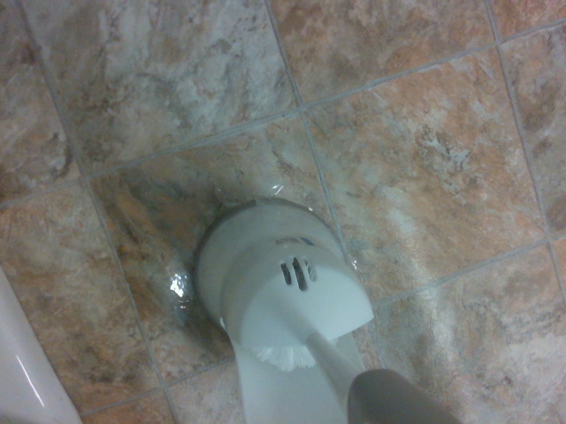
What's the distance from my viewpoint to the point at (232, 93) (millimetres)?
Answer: 479 millimetres
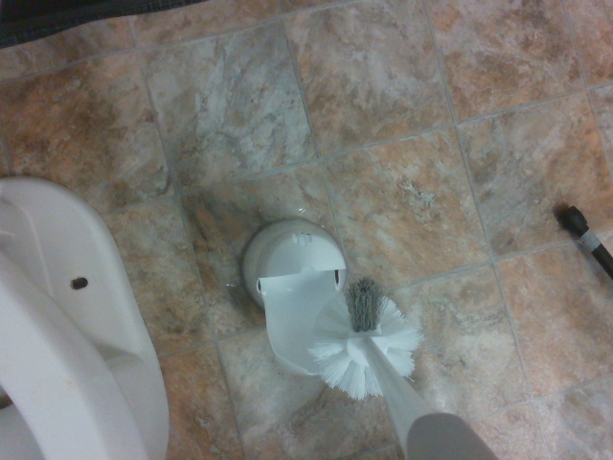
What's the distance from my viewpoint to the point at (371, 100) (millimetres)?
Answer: 810 millimetres
